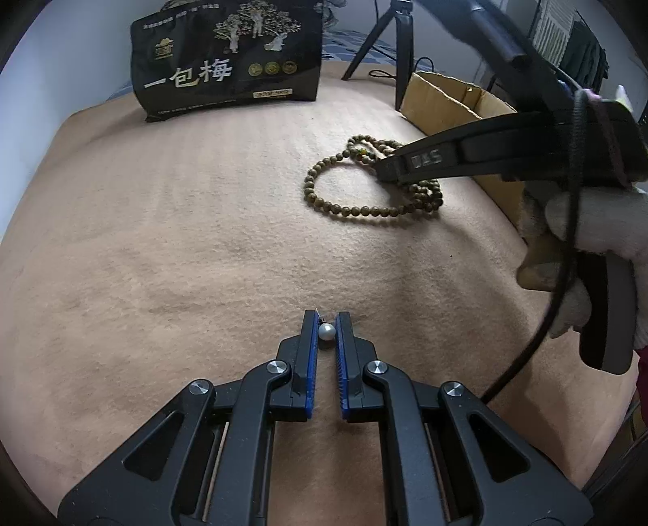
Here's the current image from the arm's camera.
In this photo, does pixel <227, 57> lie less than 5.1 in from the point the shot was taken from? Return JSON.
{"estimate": false}

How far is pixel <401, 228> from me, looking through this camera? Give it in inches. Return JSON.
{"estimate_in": 6.5}

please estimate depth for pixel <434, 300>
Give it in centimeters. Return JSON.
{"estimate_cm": 13.8}

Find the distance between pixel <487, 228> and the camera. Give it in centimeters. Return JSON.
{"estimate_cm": 17.7}

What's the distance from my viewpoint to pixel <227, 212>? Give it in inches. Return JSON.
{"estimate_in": 6.2}

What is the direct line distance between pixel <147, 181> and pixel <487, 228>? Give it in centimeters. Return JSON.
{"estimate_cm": 29.3}

